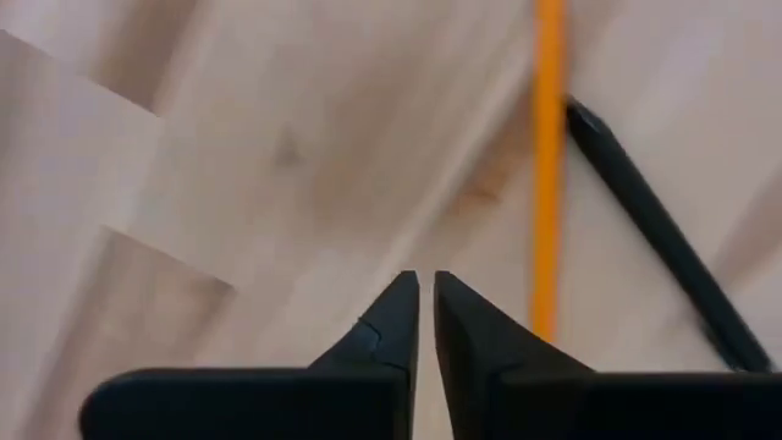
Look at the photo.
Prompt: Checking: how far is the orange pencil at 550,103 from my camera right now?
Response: 11.9 cm

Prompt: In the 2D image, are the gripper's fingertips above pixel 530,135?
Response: No

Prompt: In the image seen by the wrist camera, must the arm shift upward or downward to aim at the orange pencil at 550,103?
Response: Up

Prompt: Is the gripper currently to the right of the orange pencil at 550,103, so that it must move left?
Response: No

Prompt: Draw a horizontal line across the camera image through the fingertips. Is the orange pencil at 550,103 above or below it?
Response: Above

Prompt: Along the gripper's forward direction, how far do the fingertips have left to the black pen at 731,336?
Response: 2.9 cm

